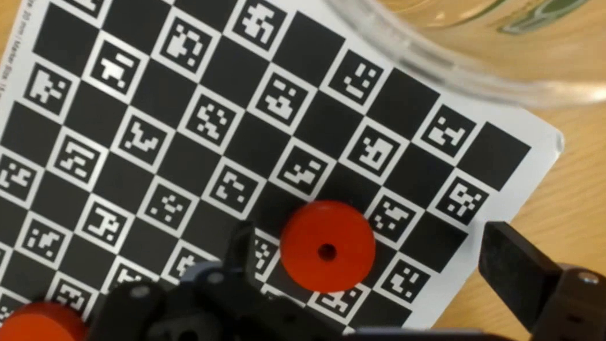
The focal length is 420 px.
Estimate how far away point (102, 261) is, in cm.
17.9
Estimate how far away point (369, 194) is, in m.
0.165
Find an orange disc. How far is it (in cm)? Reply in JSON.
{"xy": [327, 242], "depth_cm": 16.1}
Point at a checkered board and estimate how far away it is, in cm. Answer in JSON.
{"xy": [197, 109], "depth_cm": 16.0}
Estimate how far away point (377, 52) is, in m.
0.152
